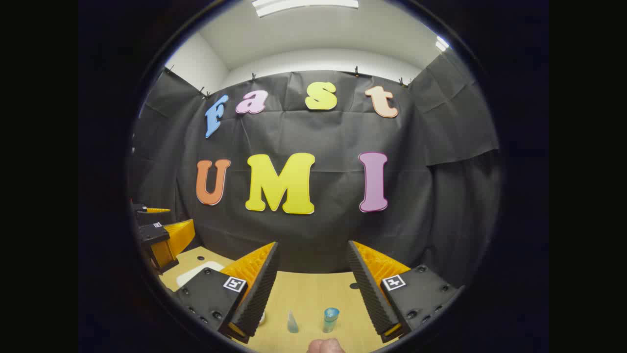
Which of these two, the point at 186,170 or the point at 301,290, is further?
the point at 186,170

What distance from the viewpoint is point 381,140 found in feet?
2.51

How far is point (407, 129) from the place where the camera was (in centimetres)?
80.2

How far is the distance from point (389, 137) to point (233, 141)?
36.96 inches

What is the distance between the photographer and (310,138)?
77.9cm

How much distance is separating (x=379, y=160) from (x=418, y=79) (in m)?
1.01

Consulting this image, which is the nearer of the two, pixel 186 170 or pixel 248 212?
pixel 248 212

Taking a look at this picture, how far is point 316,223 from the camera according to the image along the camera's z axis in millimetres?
679

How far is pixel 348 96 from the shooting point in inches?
33.08

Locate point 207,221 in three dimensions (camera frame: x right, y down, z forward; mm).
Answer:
(-679, 306, 783)

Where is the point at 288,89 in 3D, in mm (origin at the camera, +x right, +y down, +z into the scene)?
(-170, -672, 853)

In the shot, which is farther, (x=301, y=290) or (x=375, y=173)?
(x=375, y=173)

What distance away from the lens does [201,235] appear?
78.0 cm

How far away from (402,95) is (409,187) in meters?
0.79

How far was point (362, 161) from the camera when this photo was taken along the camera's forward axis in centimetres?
72.8

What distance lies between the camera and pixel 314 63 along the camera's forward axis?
1018 millimetres

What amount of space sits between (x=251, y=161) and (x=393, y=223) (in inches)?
32.70
